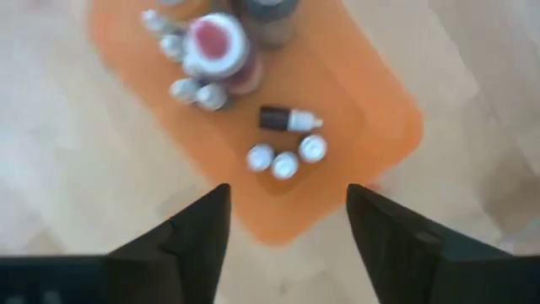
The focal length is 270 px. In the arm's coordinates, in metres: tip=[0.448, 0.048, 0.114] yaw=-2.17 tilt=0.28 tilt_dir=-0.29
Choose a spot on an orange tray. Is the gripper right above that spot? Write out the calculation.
Orange tray: at (384, 127)
Spot straight below the gripper: (295, 168)
Offset right in the picture ≈ 0.072 m
Offset up in the picture ≈ 0.029 m
Picture right, in the arm's axes = (cos(yaw), sin(yaw)) = (cos(-2.17), sin(-2.17)) = (-0.564, -0.826)
Picture up, in the arm's axes = (-sin(yaw), cos(yaw)) = (0.826, -0.564)
Move = offset right × picture right + offset up × picture up = 0.072 × (-0.564, -0.826) + 0.029 × (0.826, -0.564) = (-0.017, -0.076) m
New position = tip + move = (0.448, 0.048) + (-0.017, -0.076) = (0.431, -0.028) m
Length of the move = √((-0.017)² + (-0.076)²) = 0.078 m
Lined up (within 0.02 m)? 0.078 ≥ 0.02, so no
